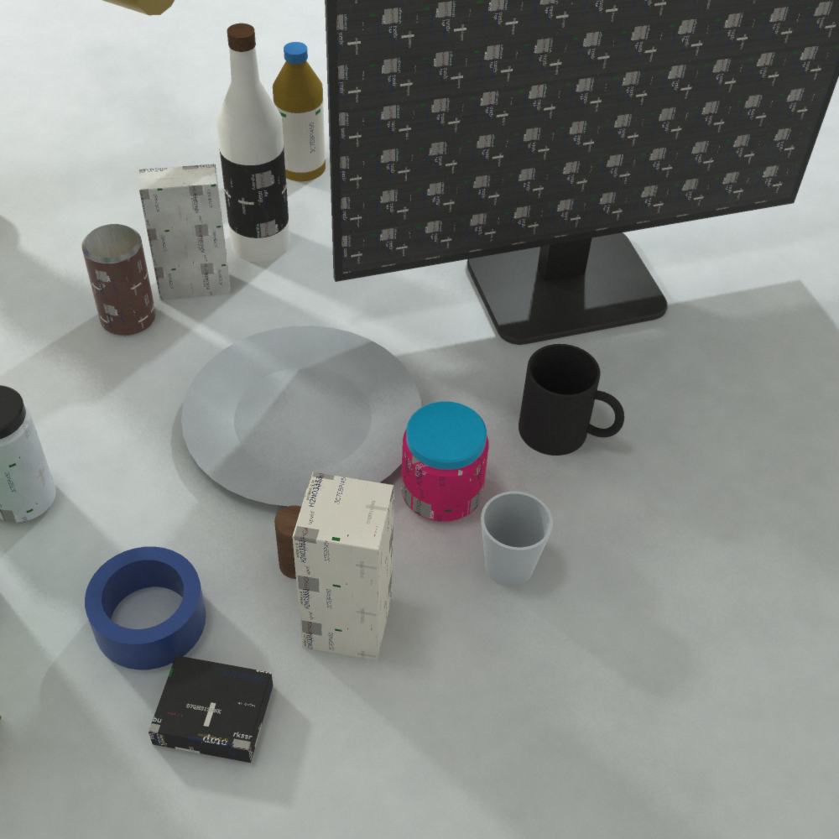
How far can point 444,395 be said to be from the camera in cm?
131.1

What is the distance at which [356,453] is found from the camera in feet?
4.08

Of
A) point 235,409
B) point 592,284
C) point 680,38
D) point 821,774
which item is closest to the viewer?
point 821,774

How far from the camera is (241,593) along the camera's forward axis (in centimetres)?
113.0

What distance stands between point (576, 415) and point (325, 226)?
18.87 inches

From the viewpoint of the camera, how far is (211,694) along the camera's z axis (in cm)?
102.9

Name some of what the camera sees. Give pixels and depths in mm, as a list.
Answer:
- monitor (563,138): 1253 mm
- box (344,564): 971 mm

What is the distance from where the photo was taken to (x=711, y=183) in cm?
137.0

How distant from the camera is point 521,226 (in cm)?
133.3

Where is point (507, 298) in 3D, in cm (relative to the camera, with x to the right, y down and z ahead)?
(10.8, -14.9, 140.7)

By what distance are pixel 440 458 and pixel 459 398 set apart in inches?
7.89

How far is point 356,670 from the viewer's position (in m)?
1.08

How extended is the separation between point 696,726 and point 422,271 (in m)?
0.66

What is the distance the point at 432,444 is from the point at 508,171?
0.34 m

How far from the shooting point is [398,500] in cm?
121.1

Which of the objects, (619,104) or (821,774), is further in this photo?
(619,104)

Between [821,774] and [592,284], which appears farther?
[592,284]

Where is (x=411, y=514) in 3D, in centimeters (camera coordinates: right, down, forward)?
(-0.8, 10.0, 120.0)
